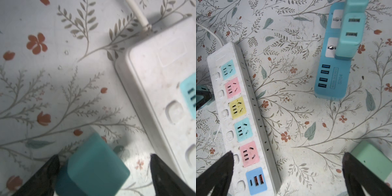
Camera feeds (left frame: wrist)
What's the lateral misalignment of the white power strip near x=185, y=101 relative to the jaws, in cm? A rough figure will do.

right: 7

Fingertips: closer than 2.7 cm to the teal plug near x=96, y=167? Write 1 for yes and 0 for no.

1

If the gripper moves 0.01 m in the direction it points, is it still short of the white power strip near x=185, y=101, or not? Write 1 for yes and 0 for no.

1

